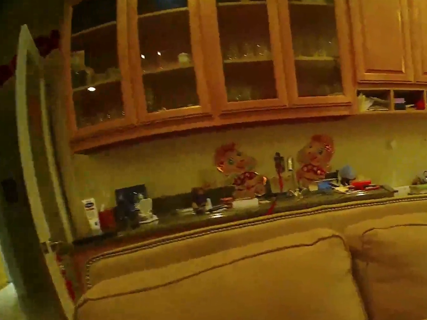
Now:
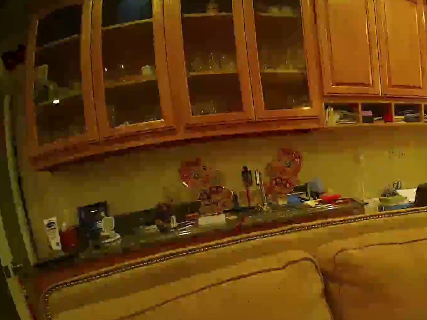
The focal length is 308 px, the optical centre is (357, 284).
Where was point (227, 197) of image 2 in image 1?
[260, 182]
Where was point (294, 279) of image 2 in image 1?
[323, 255]
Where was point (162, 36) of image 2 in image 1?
[198, 24]
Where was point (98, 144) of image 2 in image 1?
[135, 128]
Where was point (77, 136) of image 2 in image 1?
[115, 121]
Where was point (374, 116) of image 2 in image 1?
[407, 103]
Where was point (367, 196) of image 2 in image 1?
[398, 184]
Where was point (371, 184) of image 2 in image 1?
[402, 172]
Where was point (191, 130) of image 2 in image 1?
[227, 116]
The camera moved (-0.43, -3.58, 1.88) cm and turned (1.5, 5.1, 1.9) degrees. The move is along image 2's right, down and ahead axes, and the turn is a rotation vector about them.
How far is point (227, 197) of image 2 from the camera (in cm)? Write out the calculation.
Match in image 1: (260, 182)
Lens distortion: too large to triangulate
Estimated depth ≈ 199.9 cm
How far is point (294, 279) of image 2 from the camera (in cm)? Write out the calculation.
Match in image 1: (323, 255)
Lens distortion: small
Without the rotation = (323, 255) rotated by (-1.5, -5.1, -1.9) degrees = (294, 264)
Shift in y = 264 - 279 = -15 px
Pixels from centre = 264 - 284 = -20 px
Depth = (focal length × move down - pixels from centre × move ahead) / shift = (308 × (-3.58) - (-20) × 1.88) / (-15) = (-1102.64 - (-37.6)) / (-15) = -1065.04 / (-15) = 71.0 cm
